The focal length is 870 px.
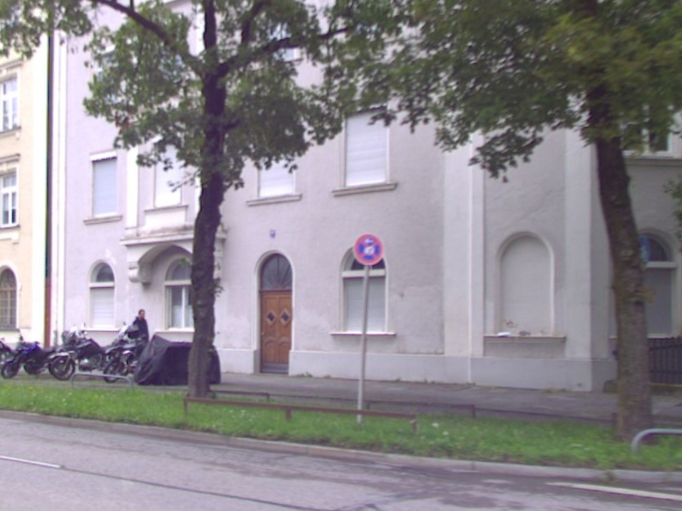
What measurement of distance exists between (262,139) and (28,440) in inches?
299

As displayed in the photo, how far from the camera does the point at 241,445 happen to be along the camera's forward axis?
11554 mm

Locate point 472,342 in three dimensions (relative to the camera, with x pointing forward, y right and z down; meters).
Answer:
(20.58, 2.97, 1.97)

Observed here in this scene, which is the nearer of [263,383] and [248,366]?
[263,383]

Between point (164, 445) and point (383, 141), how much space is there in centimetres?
1272

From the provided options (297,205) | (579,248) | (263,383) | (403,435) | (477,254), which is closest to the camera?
(403,435)

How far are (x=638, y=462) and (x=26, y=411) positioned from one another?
10.1m

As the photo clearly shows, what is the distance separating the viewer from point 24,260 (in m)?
31.3

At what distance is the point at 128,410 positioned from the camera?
555 inches

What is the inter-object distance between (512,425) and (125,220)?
17929mm

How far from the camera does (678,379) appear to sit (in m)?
19.2

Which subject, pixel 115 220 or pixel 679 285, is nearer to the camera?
pixel 679 285

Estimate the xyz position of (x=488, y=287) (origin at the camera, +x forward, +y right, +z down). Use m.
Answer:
(20.46, 3.30, 0.73)

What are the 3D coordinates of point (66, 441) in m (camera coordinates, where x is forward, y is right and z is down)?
(11.82, -3.85, 2.54)

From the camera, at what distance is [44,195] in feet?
101

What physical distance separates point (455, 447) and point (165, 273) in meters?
18.2

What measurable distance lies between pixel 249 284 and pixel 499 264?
302 inches

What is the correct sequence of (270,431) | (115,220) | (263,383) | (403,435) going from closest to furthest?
(403,435)
(270,431)
(263,383)
(115,220)

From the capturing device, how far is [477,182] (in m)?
20.8

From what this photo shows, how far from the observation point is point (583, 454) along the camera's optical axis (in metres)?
9.90

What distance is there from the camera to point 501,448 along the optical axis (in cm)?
1018

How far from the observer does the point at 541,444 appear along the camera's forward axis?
10.4 meters

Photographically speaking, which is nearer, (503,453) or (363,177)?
(503,453)
